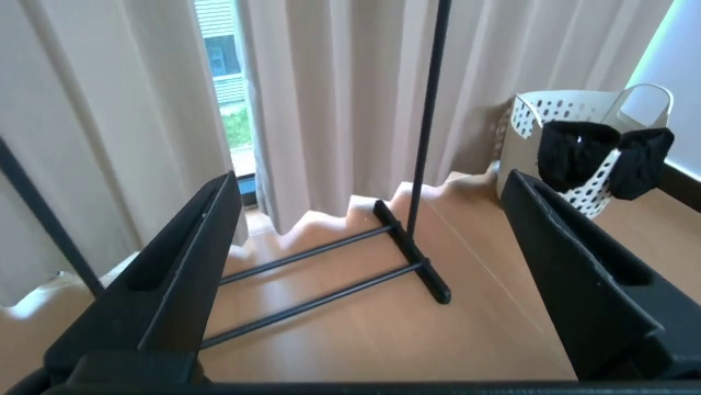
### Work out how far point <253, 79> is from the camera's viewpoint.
0.769 metres

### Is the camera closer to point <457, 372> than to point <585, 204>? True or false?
True

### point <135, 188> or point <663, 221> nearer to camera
Point <135, 188>

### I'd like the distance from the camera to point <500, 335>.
0.876 metres

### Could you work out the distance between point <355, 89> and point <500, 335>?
0.728 metres

